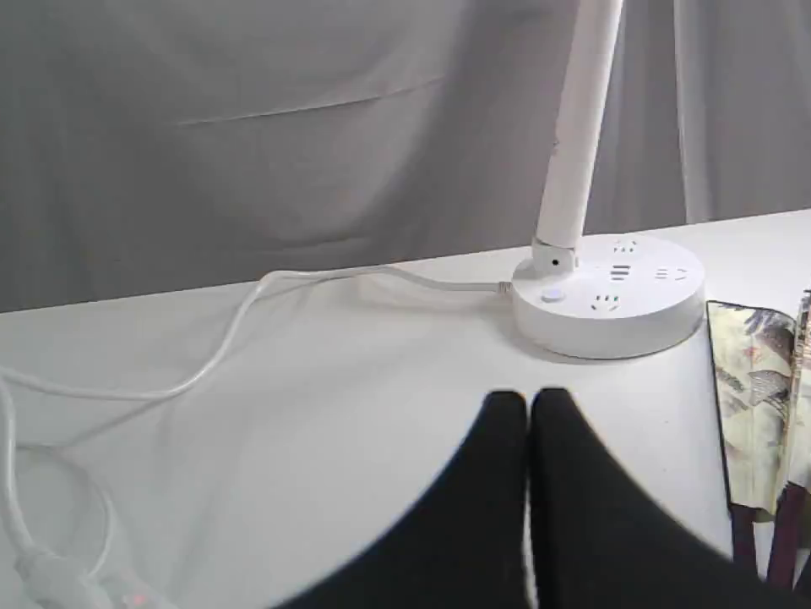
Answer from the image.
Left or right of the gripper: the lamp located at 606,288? Right.
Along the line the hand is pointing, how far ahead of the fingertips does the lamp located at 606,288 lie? 16.1 inches.
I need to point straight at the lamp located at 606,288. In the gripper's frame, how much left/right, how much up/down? 2.7 inches right / 5.5 inches down.
